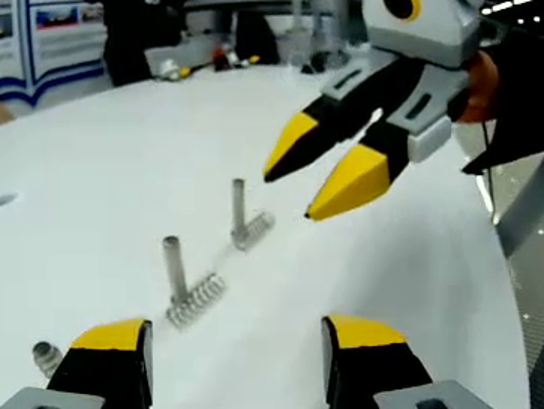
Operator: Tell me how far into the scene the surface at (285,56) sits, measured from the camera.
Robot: approximately 2246mm
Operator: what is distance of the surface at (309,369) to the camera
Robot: approximately 182mm
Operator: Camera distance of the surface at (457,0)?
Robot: approximately 138mm
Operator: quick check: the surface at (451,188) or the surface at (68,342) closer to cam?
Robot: the surface at (68,342)
